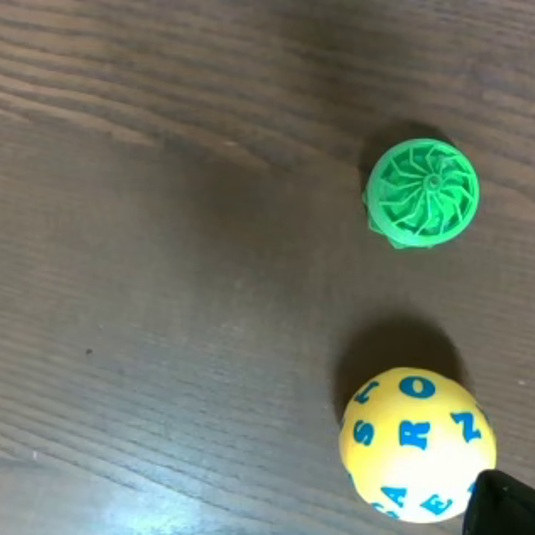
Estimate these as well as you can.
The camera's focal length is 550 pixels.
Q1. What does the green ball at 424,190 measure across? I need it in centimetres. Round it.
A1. 5

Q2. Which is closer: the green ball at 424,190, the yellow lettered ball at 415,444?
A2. yellow lettered ball

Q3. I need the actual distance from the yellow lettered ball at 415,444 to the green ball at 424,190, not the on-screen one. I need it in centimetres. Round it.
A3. 12

